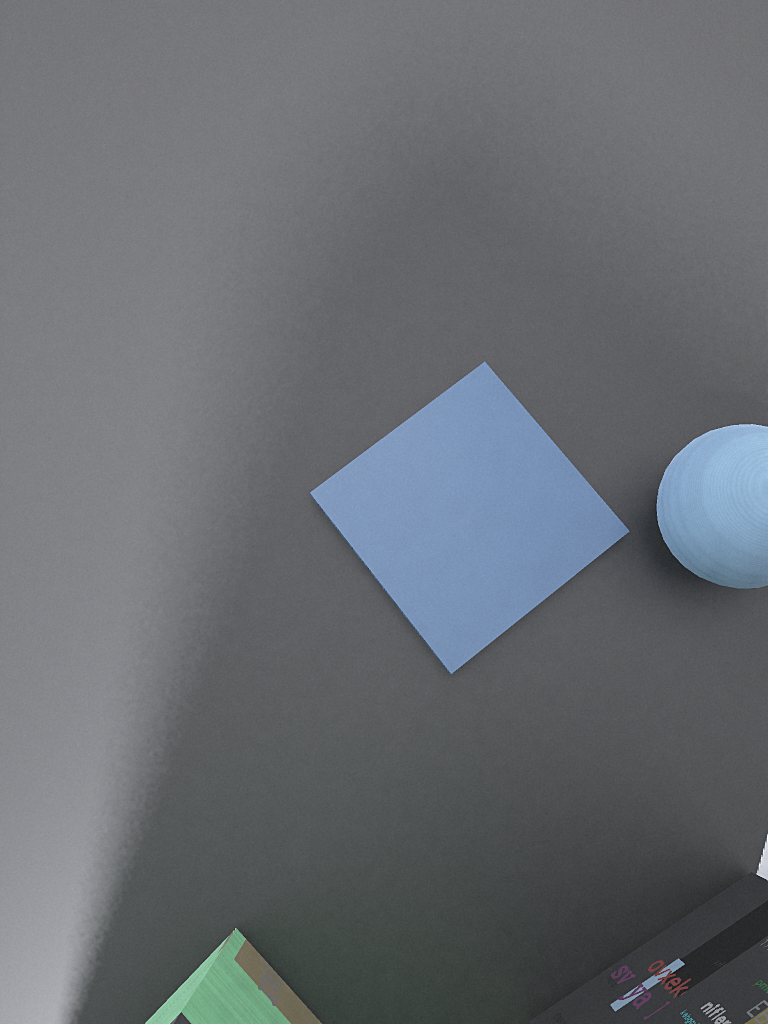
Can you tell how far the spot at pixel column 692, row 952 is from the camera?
0.169 m
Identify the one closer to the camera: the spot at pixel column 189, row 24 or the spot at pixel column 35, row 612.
the spot at pixel column 35, row 612
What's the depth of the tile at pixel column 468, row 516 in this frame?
0.202 m
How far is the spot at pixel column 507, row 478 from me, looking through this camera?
0.204 m
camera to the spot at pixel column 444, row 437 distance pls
0.206 m
